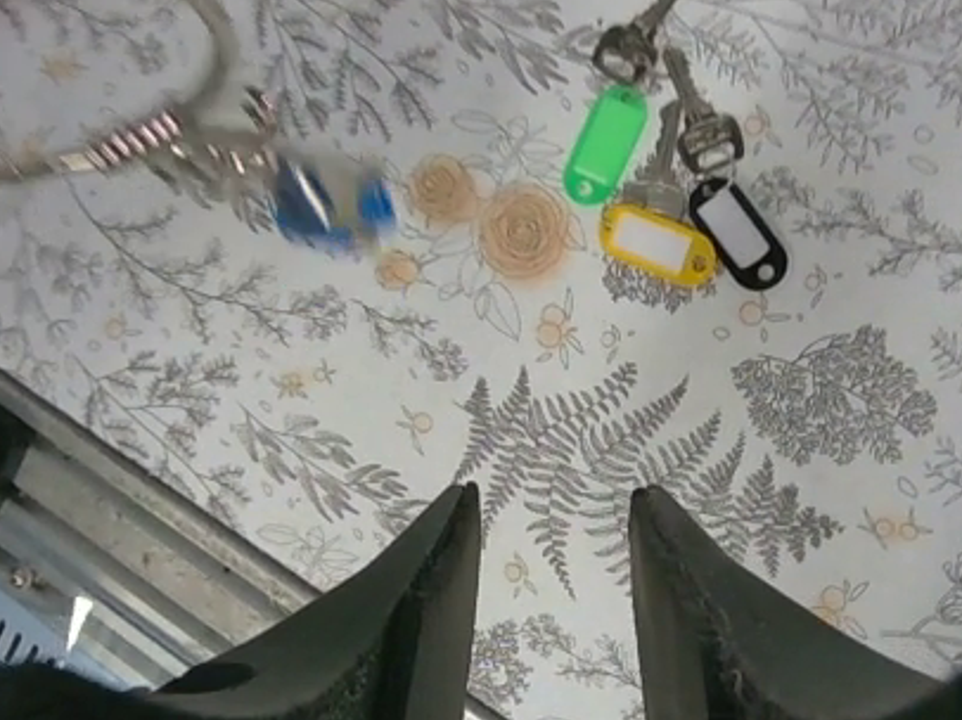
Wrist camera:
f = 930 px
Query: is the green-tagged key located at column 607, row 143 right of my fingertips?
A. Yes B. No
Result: A. Yes
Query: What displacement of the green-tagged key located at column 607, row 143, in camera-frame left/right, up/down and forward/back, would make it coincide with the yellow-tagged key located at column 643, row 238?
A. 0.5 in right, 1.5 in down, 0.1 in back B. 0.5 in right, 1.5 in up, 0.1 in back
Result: A. 0.5 in right, 1.5 in down, 0.1 in back
